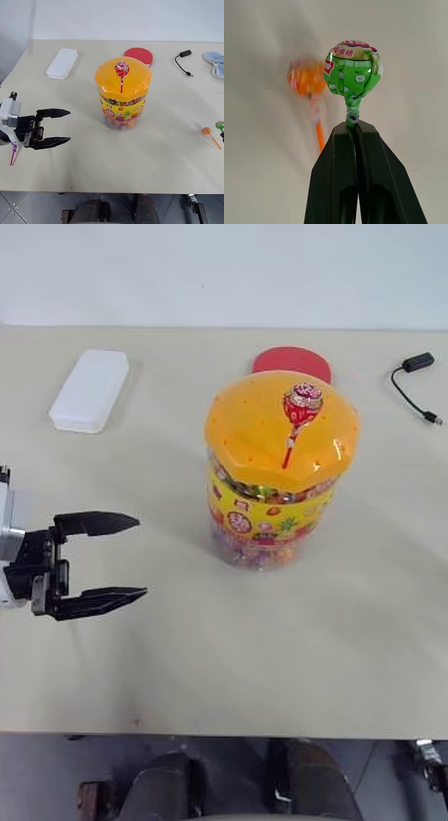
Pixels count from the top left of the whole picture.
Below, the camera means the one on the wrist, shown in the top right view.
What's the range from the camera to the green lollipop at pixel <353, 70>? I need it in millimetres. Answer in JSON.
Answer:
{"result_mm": 80}
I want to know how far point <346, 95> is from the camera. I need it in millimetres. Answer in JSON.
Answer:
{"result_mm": 85}
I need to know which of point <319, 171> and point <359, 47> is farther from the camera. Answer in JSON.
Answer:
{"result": "point <359, 47>"}
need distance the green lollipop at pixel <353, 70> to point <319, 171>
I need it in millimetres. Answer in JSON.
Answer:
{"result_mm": 44}
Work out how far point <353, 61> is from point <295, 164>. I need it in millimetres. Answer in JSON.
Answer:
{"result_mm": 92}
